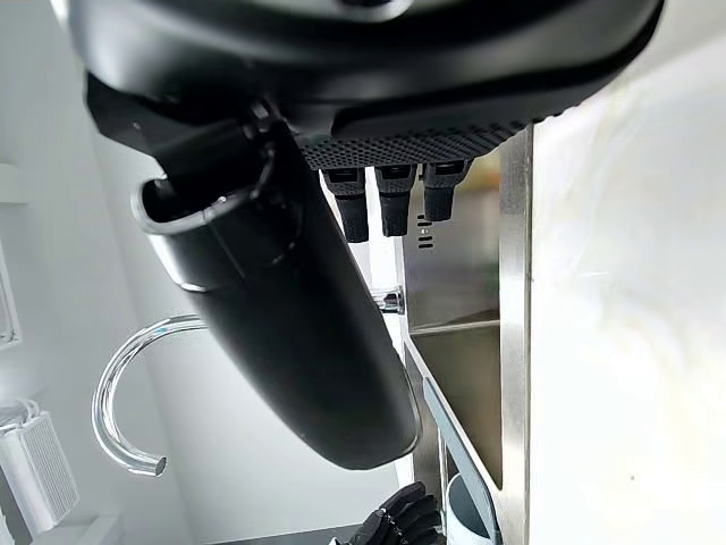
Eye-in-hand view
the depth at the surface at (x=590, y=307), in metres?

approximately 0.135 m

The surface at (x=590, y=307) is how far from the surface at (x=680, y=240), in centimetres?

approximately 4.3 cm

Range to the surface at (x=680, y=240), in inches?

approximately 3.9 in

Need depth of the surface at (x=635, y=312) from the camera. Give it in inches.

approximately 4.5 in

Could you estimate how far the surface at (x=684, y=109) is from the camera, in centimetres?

approximately 9.3 cm

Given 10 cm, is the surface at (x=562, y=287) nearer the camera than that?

no

